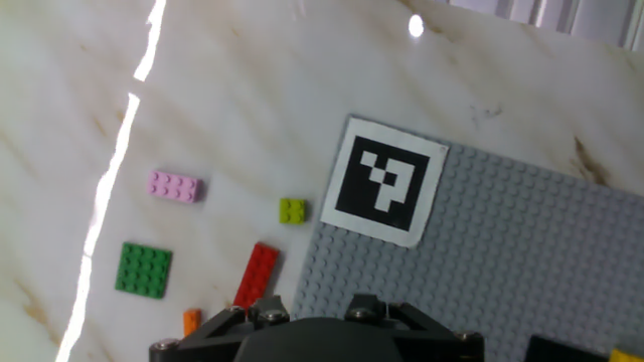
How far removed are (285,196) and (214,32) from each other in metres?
0.119

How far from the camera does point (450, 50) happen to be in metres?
0.295

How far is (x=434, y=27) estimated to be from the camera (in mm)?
296

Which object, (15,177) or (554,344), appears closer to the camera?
(554,344)

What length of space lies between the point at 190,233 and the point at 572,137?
0.838ft

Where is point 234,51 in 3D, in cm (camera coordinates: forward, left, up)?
(30.3, 6.0, 8.3)

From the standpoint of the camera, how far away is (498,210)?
0.292m

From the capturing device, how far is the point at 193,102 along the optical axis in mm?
305

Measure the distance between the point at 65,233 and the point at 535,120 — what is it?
319mm

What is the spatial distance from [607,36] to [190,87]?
27.2 cm

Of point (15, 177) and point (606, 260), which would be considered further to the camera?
point (15, 177)

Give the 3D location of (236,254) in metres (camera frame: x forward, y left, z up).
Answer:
(0.303, 0.059, -0.052)

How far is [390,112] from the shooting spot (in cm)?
29.7

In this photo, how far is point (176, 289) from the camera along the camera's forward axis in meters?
0.305

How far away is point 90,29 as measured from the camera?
1.012 ft

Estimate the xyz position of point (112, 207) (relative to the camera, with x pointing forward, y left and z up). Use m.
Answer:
(0.307, 0.143, -0.021)

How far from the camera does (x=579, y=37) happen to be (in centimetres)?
29.1

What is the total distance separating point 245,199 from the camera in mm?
302

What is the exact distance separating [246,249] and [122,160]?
0.338 feet

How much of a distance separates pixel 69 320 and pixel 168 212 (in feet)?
0.327
